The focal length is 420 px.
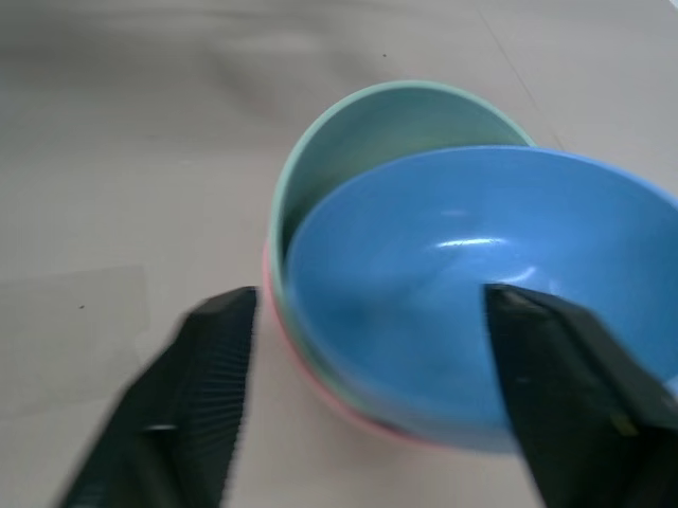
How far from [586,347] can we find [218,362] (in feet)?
0.201

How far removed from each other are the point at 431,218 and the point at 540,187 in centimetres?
4.4

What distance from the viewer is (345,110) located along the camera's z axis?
172 millimetres

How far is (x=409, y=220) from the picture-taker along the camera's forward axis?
17.5 centimetres

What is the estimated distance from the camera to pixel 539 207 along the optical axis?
0.166 m

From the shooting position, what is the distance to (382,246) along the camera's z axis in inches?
6.75

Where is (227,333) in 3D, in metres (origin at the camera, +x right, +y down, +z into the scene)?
(-0.019, 0.015, 0.077)

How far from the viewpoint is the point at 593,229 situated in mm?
164

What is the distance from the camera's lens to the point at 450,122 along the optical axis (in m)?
0.188

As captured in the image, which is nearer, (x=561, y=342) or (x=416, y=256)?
(x=561, y=342)

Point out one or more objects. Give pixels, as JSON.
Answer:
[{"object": "blue hollow", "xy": [444, 306]}]

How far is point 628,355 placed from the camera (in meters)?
0.067

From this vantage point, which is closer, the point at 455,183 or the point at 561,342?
the point at 561,342

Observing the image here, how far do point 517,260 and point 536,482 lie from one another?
0.351 ft

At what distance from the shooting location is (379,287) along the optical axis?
0.172 meters

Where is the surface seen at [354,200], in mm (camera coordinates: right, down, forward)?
(8, -21, 164)

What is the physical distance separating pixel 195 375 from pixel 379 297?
0.371 ft
